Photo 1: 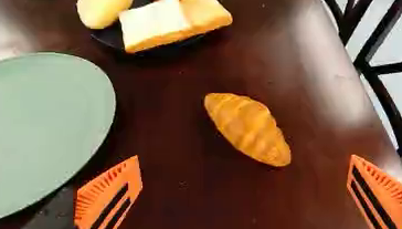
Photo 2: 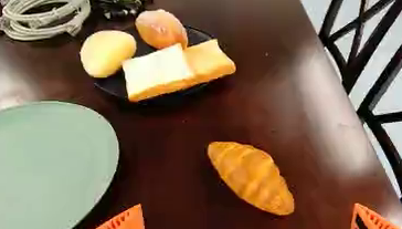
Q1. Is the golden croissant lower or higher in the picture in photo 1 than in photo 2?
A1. higher

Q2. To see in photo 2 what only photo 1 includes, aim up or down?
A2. down

